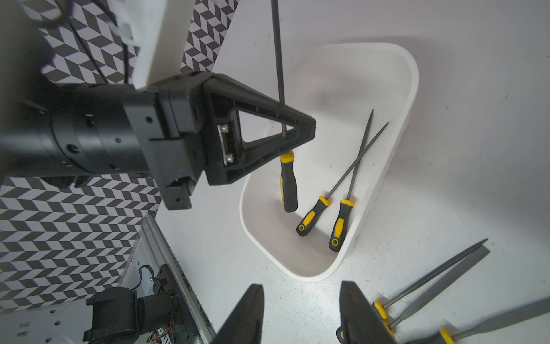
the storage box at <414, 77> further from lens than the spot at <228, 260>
nope
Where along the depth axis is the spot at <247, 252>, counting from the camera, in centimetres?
32.5 centimetres
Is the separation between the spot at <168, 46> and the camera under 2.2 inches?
nope
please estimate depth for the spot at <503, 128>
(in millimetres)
181 millimetres
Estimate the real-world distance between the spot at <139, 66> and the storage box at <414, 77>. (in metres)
0.210 metres
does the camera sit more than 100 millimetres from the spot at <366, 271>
yep
